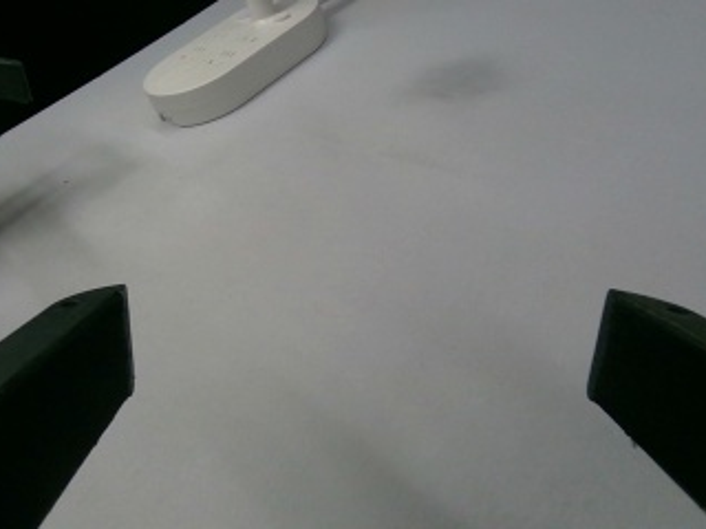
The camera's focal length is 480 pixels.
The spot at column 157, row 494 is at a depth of 177 mm.
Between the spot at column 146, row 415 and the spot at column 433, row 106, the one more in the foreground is the spot at column 146, row 415.
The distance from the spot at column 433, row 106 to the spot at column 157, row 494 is 261 mm.
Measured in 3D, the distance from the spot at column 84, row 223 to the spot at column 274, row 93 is 176 mm.
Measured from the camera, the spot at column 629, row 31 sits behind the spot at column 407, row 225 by 65 mm.
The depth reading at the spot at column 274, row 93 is 381 mm.
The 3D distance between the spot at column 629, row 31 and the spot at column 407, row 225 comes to 199 mm.
